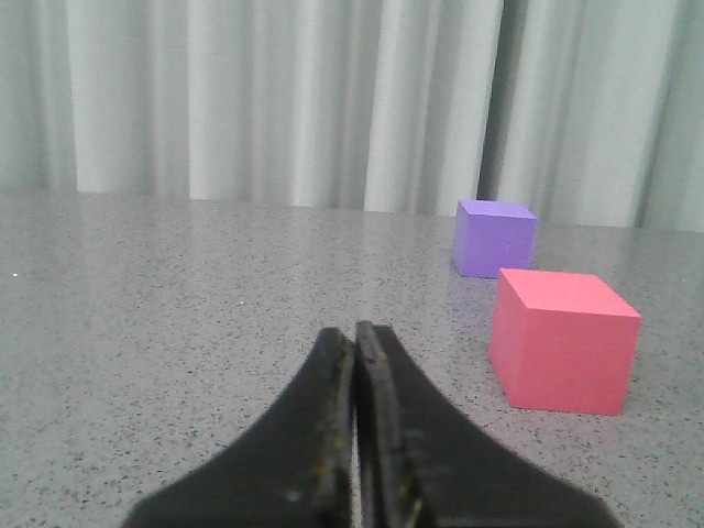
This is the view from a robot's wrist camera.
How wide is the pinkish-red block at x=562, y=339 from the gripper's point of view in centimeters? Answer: 8.3
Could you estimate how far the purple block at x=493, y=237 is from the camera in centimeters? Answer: 47.8
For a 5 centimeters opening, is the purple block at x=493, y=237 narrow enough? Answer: nope
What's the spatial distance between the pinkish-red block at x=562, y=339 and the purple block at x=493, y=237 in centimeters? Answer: 20.1
